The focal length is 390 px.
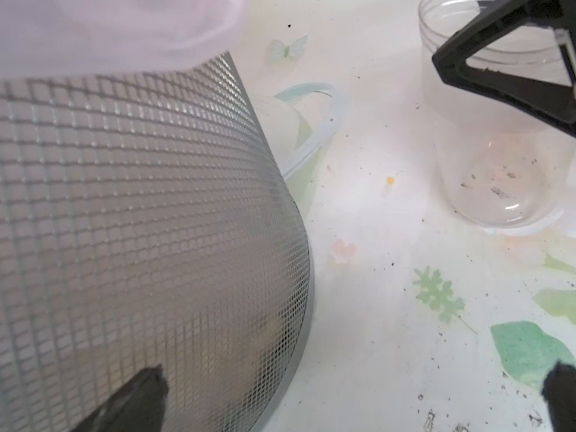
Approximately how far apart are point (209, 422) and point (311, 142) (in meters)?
0.197

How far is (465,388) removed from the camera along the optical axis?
20.4cm

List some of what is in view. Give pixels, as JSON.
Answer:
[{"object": "mesh bin", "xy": [56, 255]}]

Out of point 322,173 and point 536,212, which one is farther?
point 322,173

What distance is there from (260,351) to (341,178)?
13.4 centimetres

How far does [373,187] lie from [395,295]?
0.252 ft

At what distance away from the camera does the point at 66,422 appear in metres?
0.123

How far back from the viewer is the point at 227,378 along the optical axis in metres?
0.188

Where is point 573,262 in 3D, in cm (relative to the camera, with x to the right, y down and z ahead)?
(16.8, 2.7, 21.0)

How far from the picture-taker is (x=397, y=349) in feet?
0.737

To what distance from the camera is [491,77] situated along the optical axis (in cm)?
14.4

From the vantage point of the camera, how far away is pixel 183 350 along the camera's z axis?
0.152 meters

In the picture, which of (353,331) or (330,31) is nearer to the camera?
(353,331)

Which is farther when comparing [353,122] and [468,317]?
[353,122]

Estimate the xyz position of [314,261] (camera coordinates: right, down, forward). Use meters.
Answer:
(0.019, 0.027, 0.268)

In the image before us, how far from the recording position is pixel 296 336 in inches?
9.37

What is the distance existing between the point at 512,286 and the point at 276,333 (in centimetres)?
13.7

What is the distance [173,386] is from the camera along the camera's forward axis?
156 millimetres
